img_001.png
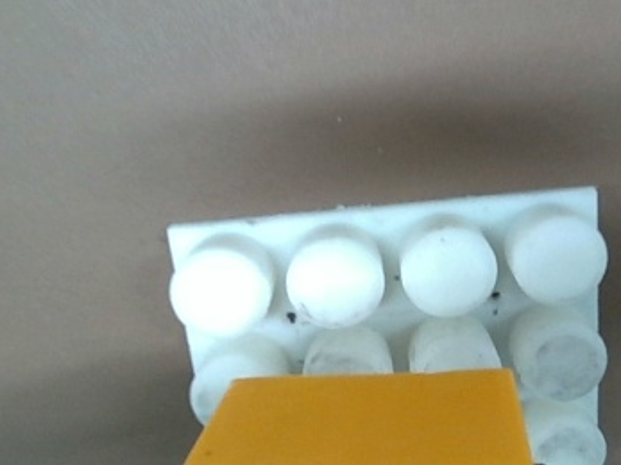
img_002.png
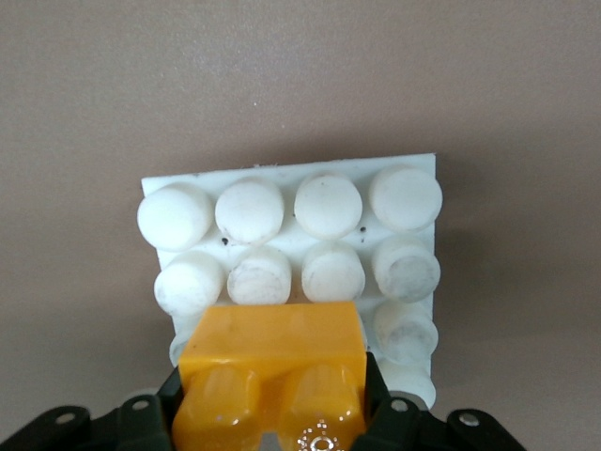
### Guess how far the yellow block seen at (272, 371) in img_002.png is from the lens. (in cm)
12.0cm.

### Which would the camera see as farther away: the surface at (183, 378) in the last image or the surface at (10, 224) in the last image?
The surface at (10, 224) in the last image.

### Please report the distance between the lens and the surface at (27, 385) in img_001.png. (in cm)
23.6cm.

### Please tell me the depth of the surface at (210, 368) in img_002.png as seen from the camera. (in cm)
12.1cm.

